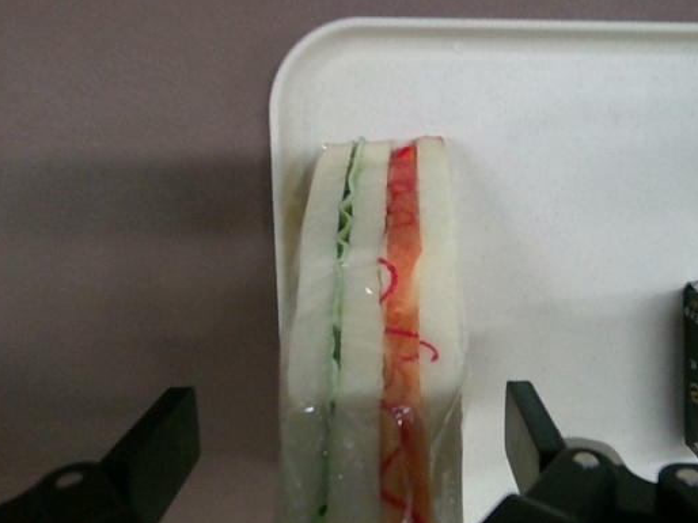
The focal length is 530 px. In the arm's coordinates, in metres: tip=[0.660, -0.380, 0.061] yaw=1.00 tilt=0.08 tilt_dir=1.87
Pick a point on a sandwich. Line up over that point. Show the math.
Sandwich: at (378, 336)
Where the gripper would land: (384, 387)
Error right in the image ~ 0.000 m
Error up in the image ~ 0.025 m
Image right, in the arm's axes = (cos(yaw), sin(yaw)) = (cos(1.00), sin(1.00)) = (0.540, 0.841)
Image up, in the arm's axes = (-sin(yaw), cos(yaw)) = (-0.841, 0.540)
Move = error right * image right + error up * image up = 0.000 * (0.540, 0.841) + 0.025 * (-0.841, 0.540) = (-0.021, 0.014) m
Goal = tip + move = (0.660, -0.380) + (-0.021, 0.014) = (0.639, -0.366) m
Distance to move = sqrt((-0.021)**2 + 0.014**2) = 0.025 m
Lined up before moving (within 0.02 m)? 0.025 >= 0.02, so no
